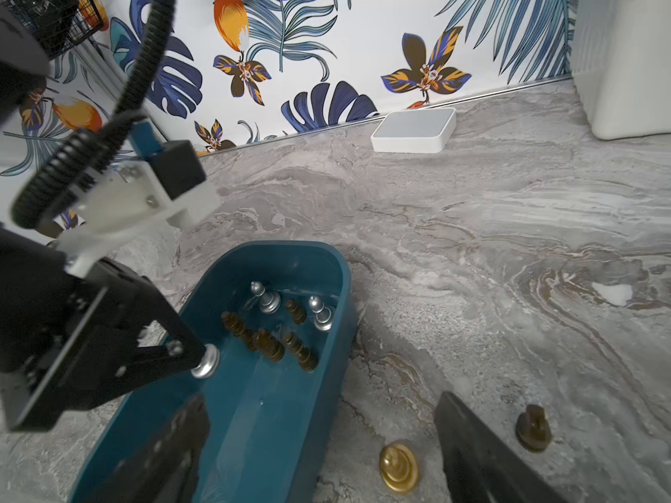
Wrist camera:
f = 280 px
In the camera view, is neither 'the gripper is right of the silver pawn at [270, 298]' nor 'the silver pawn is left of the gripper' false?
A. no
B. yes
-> B
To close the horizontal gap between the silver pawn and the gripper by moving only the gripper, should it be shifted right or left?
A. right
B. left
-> B
